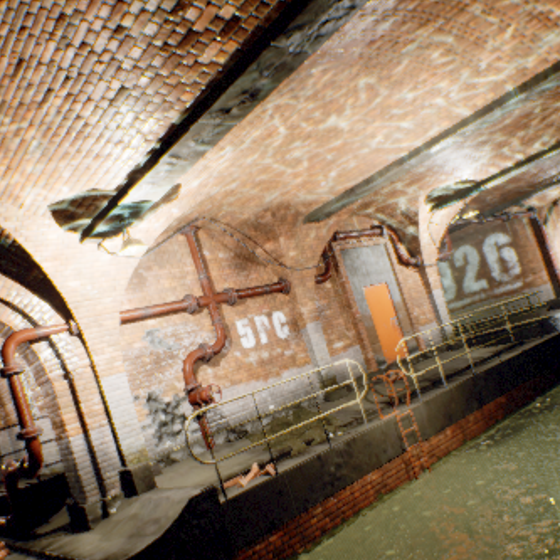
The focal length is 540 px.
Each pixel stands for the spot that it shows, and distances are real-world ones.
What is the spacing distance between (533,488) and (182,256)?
9709 mm

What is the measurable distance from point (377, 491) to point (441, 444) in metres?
2.22

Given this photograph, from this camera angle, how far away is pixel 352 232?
1436 cm

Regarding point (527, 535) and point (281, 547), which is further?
point (527, 535)

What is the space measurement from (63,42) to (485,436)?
35.9ft

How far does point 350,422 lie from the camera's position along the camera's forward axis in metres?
10.4

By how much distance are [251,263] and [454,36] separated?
6250mm

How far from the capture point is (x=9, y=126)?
5637 mm

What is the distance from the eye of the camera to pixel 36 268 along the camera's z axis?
8.22 metres

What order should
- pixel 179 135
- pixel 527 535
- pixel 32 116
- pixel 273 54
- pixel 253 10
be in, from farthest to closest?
1. pixel 527 535
2. pixel 179 135
3. pixel 32 116
4. pixel 273 54
5. pixel 253 10

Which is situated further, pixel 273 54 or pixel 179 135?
pixel 179 135

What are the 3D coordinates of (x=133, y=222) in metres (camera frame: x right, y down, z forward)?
(-2.22, -0.82, 8.22)

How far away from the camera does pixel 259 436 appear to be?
9.93 metres

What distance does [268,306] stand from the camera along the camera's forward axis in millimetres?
11912

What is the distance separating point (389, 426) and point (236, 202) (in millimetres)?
5092

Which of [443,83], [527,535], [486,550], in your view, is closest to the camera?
[443,83]

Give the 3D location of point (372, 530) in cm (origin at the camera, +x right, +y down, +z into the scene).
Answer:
(157, 429, 877)

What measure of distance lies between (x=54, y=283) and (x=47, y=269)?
26cm

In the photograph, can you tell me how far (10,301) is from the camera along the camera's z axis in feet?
27.4

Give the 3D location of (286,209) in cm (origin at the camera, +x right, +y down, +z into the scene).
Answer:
(12, -136, 1117)

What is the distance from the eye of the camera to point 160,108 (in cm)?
581

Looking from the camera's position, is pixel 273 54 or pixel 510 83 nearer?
pixel 273 54

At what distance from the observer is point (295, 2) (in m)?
4.74
